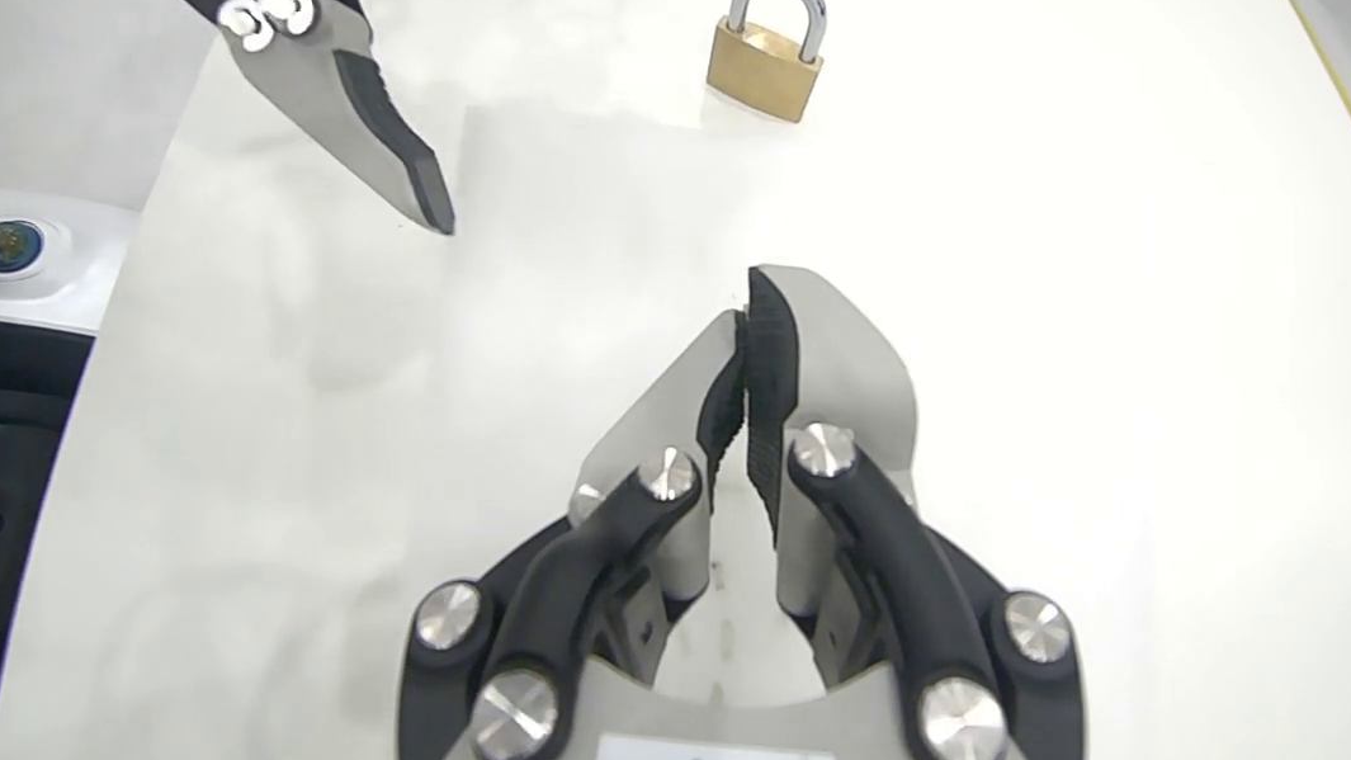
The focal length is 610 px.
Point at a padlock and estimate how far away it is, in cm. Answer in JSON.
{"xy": [755, 65], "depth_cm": 24.5}
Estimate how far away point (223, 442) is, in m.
0.18
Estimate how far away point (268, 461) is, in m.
0.18
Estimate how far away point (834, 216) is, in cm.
24.8
